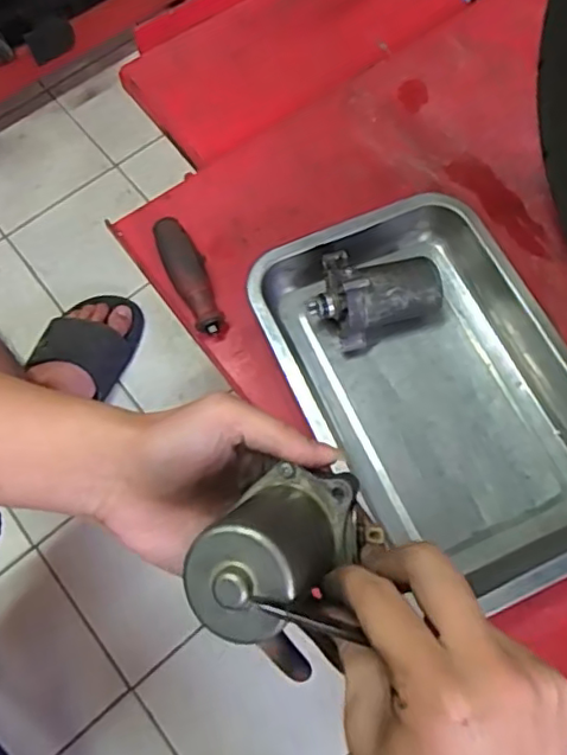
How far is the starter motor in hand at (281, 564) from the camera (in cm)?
31.0
